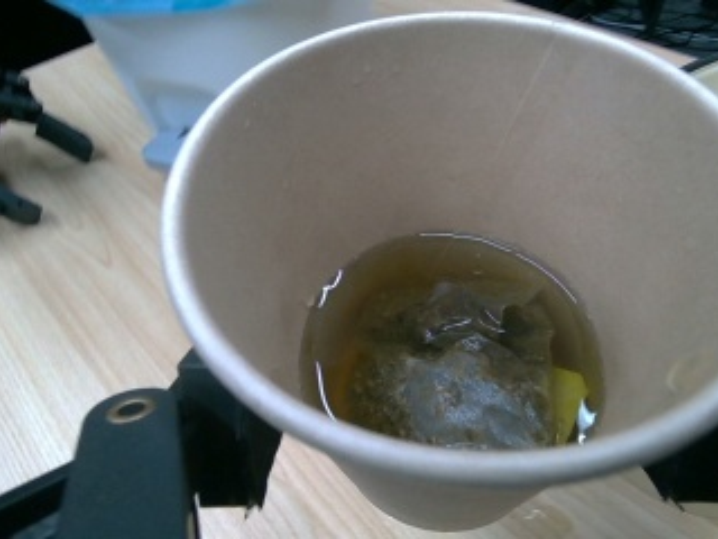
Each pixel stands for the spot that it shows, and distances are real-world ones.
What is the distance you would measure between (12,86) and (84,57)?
180mm

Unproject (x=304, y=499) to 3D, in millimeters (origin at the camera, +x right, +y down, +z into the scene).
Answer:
(-24, 104, 222)

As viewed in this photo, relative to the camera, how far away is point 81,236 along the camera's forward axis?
1.155 ft

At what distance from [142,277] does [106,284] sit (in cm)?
2.3

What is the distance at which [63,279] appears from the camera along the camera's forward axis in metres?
0.328

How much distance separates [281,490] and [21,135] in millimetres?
400

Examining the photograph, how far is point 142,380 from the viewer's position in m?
0.272

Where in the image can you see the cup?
(481, 263)

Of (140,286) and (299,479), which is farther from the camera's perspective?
(140,286)

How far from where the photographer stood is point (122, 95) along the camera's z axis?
0.471 metres

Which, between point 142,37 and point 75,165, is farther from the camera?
point 75,165

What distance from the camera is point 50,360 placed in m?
0.289

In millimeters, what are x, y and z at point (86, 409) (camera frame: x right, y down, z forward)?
(-141, 73, 265)

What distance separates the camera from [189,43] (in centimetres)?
29.0

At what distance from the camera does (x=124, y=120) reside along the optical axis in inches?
17.43

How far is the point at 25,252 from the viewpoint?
34.9 centimetres

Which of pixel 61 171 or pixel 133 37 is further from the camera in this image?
pixel 61 171

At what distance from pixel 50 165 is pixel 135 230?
0.415ft
